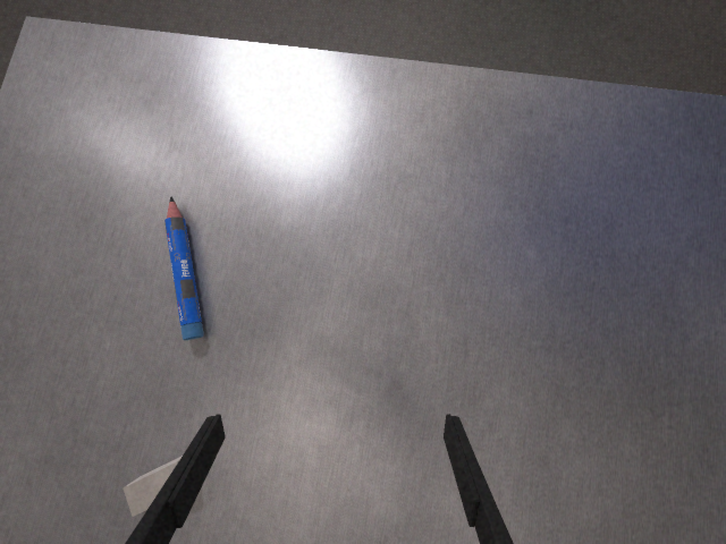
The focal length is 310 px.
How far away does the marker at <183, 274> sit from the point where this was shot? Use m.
That's 0.228m.

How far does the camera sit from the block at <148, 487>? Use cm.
20.7cm, roughly.

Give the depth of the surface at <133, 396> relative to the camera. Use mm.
231mm from the camera.

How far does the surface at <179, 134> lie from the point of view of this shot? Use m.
Approximately 0.258m.

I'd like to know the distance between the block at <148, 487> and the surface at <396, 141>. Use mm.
Estimated: 304mm.

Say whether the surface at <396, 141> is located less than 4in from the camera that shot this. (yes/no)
No

